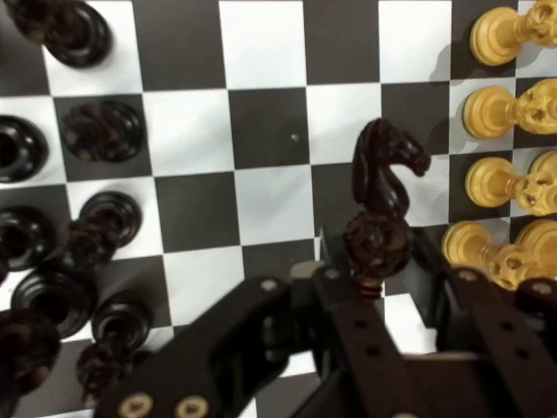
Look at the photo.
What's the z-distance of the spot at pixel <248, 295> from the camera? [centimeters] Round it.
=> 11cm
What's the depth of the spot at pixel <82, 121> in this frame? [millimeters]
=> 155mm
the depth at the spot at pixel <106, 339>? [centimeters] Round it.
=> 18cm
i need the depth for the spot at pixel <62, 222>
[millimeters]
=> 210mm
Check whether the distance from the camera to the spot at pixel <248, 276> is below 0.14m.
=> no
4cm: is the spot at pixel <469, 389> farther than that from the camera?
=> yes
